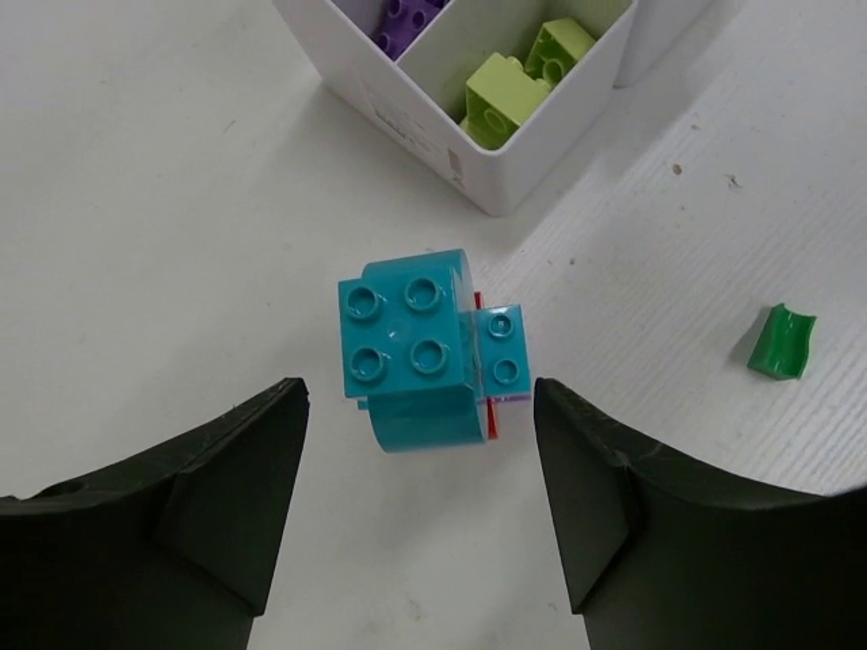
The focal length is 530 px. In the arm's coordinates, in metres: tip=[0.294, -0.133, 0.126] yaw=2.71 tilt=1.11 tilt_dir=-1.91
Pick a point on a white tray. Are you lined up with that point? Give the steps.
White tray: pixel (515, 168)
Going straight down, the gripper lands at: (416, 390)
Offset right in the picture ≈ 0.028 m
Offset up in the picture ≈ 0.102 m
Picture right, in the arm's axes = (cos(yaw), sin(yaw)) = (cos(2.71), sin(2.71)) = (-0.908, 0.418)
Picture up, in the arm's axes = (-sin(yaw), cos(yaw)) = (-0.418, -0.908)
Move = offset right × picture right + offset up × picture up = 0.028 × (-0.908, 0.418) + 0.102 × (-0.418, -0.908) = (-0.068, -0.081) m
Goal = tip + move = (0.294, -0.133) + (-0.068, -0.081) = (0.226, -0.214) m
Length of the move = √((-0.068)² + (-0.081)²) = 0.106 m
Lined up (within 0.02 m)? 0.106 ≥ 0.02, so no
